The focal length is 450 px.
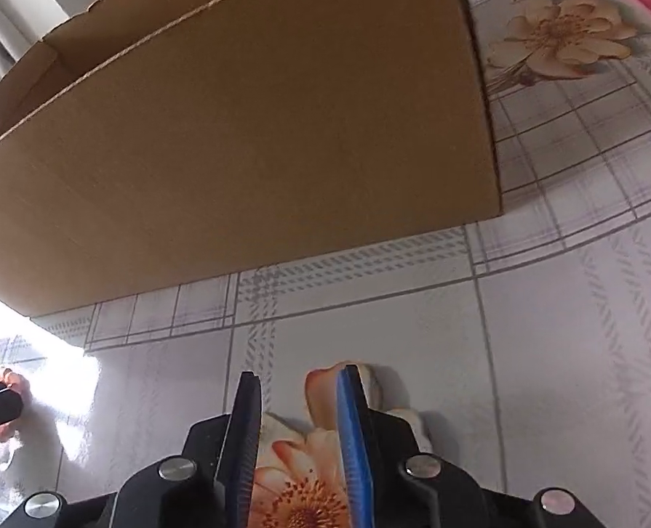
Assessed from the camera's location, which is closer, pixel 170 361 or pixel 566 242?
pixel 566 242

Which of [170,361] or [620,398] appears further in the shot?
[170,361]

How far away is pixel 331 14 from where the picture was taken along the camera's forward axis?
0.319 ft

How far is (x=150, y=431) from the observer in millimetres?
171

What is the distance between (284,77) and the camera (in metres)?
0.113

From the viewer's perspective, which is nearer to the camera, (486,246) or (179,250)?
(486,246)

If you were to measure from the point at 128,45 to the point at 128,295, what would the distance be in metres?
0.224

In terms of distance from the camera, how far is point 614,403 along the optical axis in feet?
0.349

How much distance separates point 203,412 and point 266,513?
2.00 inches

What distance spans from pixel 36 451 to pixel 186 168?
0.179 metres

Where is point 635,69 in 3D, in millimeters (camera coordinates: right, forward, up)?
(141, 152, 88)

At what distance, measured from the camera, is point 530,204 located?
0.518 ft

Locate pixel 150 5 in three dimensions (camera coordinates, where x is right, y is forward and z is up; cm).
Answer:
(-13.1, 28.4, 20.2)

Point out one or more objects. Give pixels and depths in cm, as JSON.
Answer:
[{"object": "large open cardboard box", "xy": [228, 145], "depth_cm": 13.4}]

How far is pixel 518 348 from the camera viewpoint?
0.133 m

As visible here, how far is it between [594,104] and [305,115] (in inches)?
5.12

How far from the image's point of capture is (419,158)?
139mm

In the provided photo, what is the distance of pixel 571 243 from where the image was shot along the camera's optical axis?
140 millimetres
